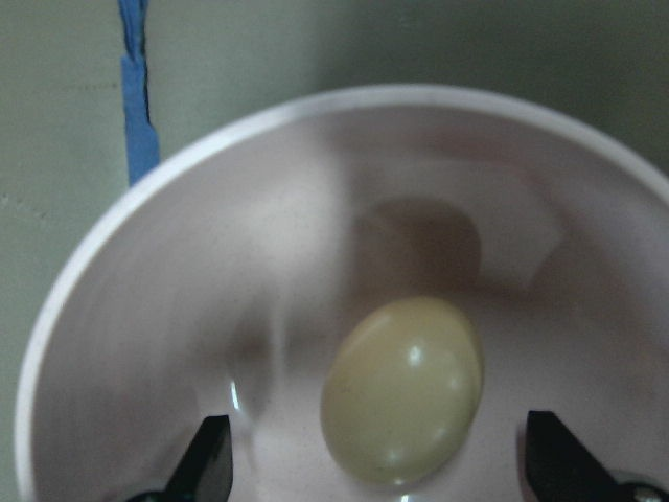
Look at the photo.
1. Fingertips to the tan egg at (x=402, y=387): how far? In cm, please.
It measures 3.4 centimetres.
